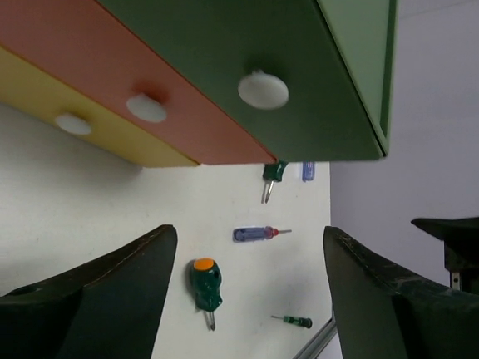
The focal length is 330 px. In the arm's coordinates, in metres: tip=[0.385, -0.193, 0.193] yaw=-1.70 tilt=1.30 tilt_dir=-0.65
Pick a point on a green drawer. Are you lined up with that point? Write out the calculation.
Green drawer: at (217, 37)
Going straight down, the gripper lands at: (41, 231)
Offset right in the picture: about -0.034 m (as if seen from straight overhead; perspective puts the point's pixel right of the landing spot)
Offset up in the picture: about 0.076 m
Picture right, in the arm's axes = (cos(yaw), sin(yaw)) = (cos(-1.70), sin(-1.70)) = (-0.129, -0.992)
Picture up, in the arm's axes = (-sin(yaw), cos(yaw)) = (0.992, -0.129)
Move = offset right * picture right + offset up * picture up = -0.034 * (-0.129, -0.992) + 0.076 * (0.992, -0.129) = (0.080, 0.024) m
Goal = tip + move = (0.385, -0.193) + (0.080, 0.024) = (0.465, -0.169) m
Length of the move = sqrt(0.080^2 + 0.024^2) = 0.084 m
Lined up (within 0.02 m)? 0.084 >= 0.02, so no
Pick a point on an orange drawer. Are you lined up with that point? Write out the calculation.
Orange drawer: at (63, 33)
Going straight down, the gripper lands at: (41, 231)
Offset right in the picture: about -0.056 m (as if seen from straight overhead; perspective puts the point's pixel right of the landing spot)
Offset up in the picture: about 0.085 m
Picture right, in the arm's axes = (cos(yaw), sin(yaw)) = (cos(-1.70), sin(-1.70)) = (-0.129, -0.992)
Picture up, in the arm's axes = (-sin(yaw), cos(yaw)) = (0.992, -0.129)
Move = offset right * picture right + offset up * picture up = -0.056 * (-0.129, -0.992) + 0.085 * (0.992, -0.129) = (0.092, 0.045) m
Goal = tip + move = (0.385, -0.193) + (0.092, 0.045) = (0.477, -0.148) m
Length of the move = sqrt(0.092^2 + 0.045^2) = 0.102 m
Lined up (within 0.02 m)? 0.102 >= 0.02, so no
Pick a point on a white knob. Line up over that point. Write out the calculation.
White knob: at (261, 90)
Going straight down, the gripper lands at: (41, 231)
Offset right in the picture: about -0.011 m (as if seen from straight overhead; perspective puts the point's pixel right of the landing spot)
Offset up in the picture: about 0.062 m
Picture right, in the arm's axes = (cos(yaw), sin(yaw)) = (cos(-1.70), sin(-1.70)) = (-0.129, -0.992)
Picture up, in the arm's axes = (-sin(yaw), cos(yaw)) = (0.992, -0.129)
Move = offset right * picture right + offset up * picture up = -0.011 * (-0.129, -0.992) + 0.062 * (0.992, -0.129) = (0.063, 0.003) m
Goal = tip + move = (0.385, -0.193) + (0.063, 0.003) = (0.448, -0.190) m
Length of the move = sqrt(0.063^2 + 0.003^2) = 0.063 m
Already lined up (within 0.02 m)? 0.063 >= 0.02, so no
